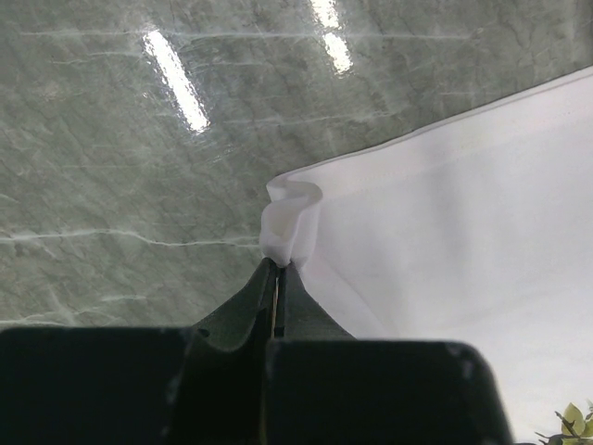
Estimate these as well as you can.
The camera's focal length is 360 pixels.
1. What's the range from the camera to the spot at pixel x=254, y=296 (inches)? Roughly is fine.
4
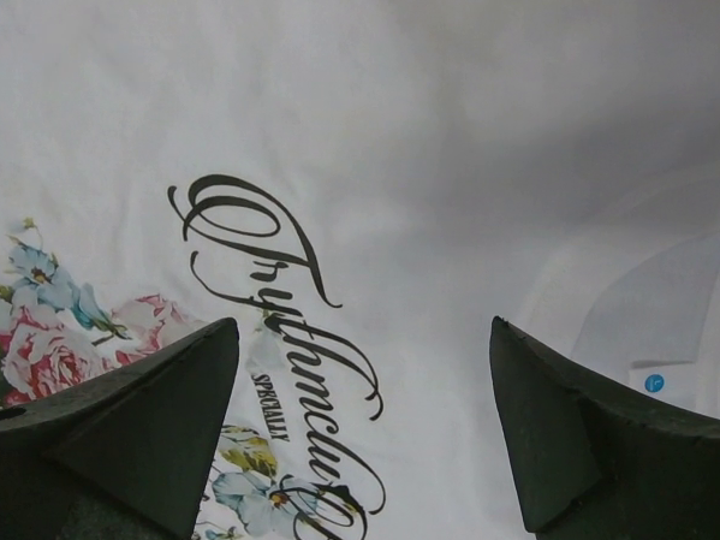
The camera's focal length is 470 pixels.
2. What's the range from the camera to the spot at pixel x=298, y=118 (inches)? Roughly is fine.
8
